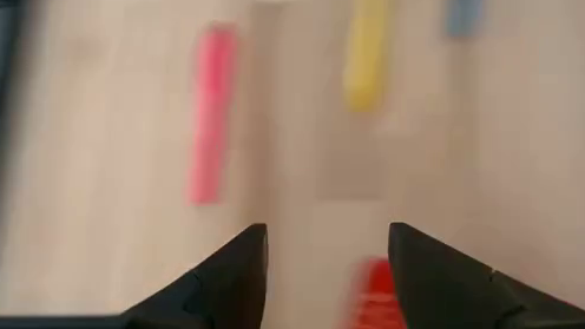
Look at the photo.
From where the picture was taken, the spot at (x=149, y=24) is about 32 cm away.
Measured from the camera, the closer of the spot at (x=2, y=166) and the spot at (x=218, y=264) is the spot at (x=218, y=264).
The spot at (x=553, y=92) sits 21 cm from the camera.
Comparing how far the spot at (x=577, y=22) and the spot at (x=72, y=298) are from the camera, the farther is the spot at (x=72, y=298).
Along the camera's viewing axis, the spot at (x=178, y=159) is 28 cm out.
